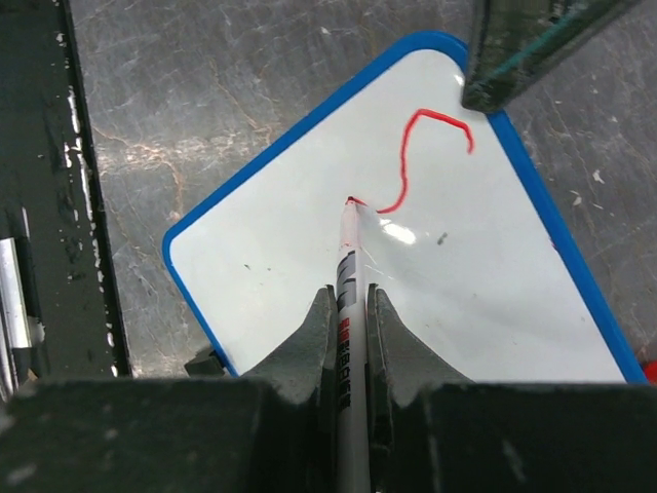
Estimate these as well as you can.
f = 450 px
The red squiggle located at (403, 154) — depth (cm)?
approximately 17.0 centimeters
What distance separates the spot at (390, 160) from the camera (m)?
approximately 0.174 meters
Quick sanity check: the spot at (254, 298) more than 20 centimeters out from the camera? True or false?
true
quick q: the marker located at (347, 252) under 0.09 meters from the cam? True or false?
false
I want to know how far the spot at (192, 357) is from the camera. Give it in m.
approximately 0.300 meters
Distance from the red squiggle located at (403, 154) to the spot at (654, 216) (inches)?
approximately 10.7 inches
